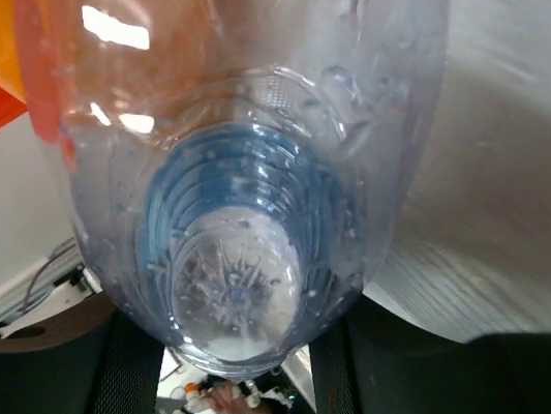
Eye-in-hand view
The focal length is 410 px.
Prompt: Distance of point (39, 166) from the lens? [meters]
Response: Around 0.768 meters.

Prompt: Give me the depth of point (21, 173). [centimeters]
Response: Somewhere near 75.4 centimeters.

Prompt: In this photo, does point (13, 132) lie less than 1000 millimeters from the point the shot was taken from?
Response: yes

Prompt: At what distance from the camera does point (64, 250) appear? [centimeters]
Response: About 92.8 centimeters.

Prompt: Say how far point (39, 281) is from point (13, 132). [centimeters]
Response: I get 38.7 centimeters.

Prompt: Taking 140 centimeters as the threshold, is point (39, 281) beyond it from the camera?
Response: no

